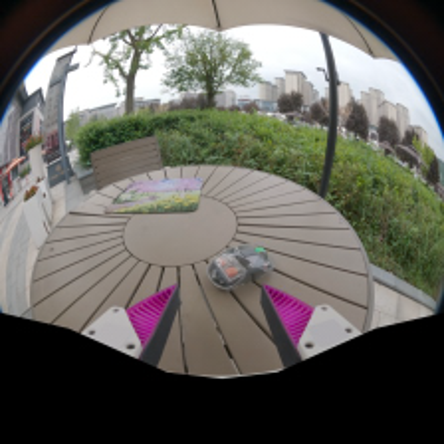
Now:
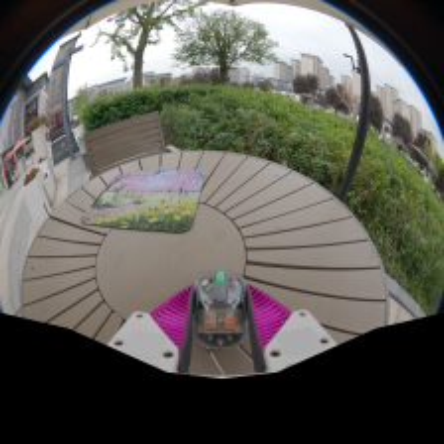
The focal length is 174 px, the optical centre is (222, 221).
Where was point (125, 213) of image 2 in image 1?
[144, 204]
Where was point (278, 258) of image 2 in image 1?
[261, 222]
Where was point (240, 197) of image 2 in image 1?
[231, 191]
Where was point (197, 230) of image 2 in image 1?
[201, 211]
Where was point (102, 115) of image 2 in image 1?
[97, 140]
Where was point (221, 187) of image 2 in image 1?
[216, 186]
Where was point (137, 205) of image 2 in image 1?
[153, 199]
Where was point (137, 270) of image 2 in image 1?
[159, 234]
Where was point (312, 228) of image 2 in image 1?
[286, 206]
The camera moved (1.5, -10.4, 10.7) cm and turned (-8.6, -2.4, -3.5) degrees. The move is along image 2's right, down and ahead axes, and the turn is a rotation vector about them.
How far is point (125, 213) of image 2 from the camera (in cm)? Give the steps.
Same point in image 1: (144, 204)
Lens distortion: too large to triangulate
Depth by eye ≈ 31.8 cm
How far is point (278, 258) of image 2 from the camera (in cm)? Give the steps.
Same point in image 1: (261, 222)
Lens distortion: small
With the camera's turn undone = (261, 222) rotated by (8.6, 2.4, 3.5) degrees = (270, 198)
Parallax in y = 198 - 258 = -60 px
Pixels from centre = 198 - 221 = -23 px
Depth = (focal length × move down - pixels from centre × move ahead) / parallax = (174 × (-10.4) - (-23) × 10.7) / (-60) = (-1809.6 - (-246.1)) / (-60) = -1563.5 / (-60) = 26.1 cm
